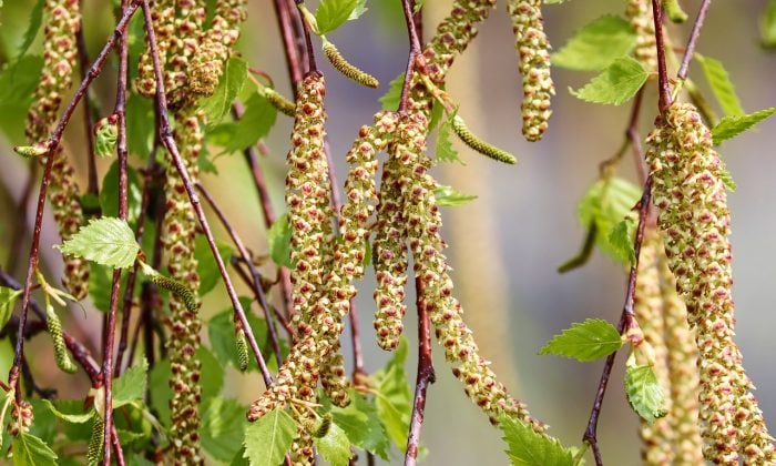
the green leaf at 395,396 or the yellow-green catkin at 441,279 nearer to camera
yellow-green catkin

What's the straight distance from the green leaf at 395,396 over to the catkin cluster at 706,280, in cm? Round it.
13

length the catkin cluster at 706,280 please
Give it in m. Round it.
0.07

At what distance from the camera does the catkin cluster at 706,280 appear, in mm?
314

